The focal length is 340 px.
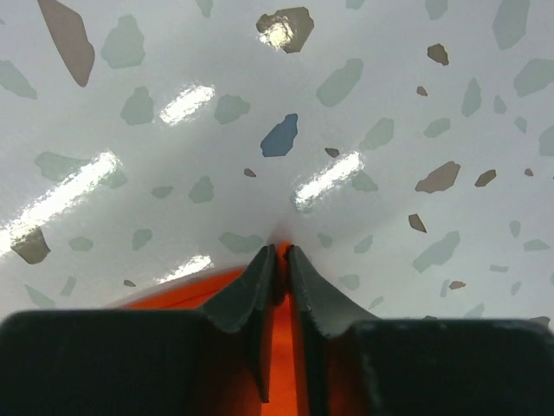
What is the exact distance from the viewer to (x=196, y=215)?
0.14 m

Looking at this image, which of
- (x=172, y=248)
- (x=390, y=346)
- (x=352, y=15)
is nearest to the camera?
(x=390, y=346)

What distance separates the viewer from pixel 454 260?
167 millimetres

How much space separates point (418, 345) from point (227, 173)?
114mm

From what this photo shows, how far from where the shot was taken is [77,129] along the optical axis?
12.4cm

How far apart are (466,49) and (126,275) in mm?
167

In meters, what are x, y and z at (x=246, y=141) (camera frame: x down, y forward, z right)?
(-0.028, 0.133, -0.015)

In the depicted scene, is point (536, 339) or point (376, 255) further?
point (376, 255)

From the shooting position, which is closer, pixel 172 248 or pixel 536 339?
pixel 536 339

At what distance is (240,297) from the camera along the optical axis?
8.8cm

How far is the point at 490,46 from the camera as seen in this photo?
0.435 ft

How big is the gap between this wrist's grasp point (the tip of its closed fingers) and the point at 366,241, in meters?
0.04

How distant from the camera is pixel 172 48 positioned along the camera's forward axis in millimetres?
118

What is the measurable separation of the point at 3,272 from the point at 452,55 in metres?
0.20

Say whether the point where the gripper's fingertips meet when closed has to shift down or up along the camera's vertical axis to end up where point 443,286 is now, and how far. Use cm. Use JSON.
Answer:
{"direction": "down", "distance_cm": 1.9}

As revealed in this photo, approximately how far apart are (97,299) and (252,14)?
5.22 inches

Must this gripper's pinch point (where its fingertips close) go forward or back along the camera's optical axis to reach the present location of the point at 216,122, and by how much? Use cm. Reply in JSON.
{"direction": "back", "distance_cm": 2.0}

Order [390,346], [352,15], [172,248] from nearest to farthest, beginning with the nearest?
1. [390,346]
2. [352,15]
3. [172,248]

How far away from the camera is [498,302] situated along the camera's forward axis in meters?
0.18

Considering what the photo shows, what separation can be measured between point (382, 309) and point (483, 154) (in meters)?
0.09

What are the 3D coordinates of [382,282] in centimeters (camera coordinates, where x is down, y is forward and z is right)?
(3.3, 16.6, 4.8)

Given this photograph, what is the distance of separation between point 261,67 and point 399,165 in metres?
0.07

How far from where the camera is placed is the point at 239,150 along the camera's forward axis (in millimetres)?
134

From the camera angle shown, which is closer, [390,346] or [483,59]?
[390,346]

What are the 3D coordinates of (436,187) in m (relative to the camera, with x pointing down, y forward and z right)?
(-0.011, 0.151, 0.068)

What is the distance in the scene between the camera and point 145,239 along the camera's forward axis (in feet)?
0.47

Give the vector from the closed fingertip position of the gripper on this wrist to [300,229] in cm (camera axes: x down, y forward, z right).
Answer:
(-1.1, 0.0, 0.9)
